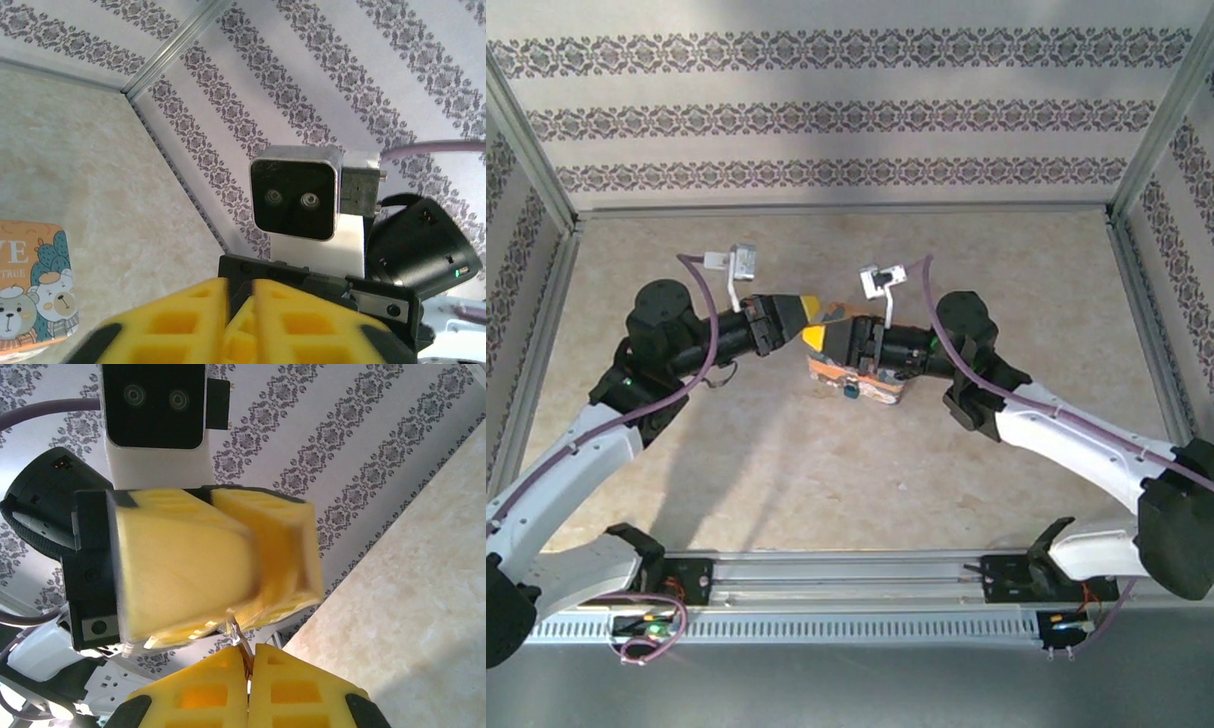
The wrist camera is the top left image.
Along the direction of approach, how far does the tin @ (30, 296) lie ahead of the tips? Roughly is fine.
14 centimetres.
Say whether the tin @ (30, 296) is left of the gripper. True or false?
True.
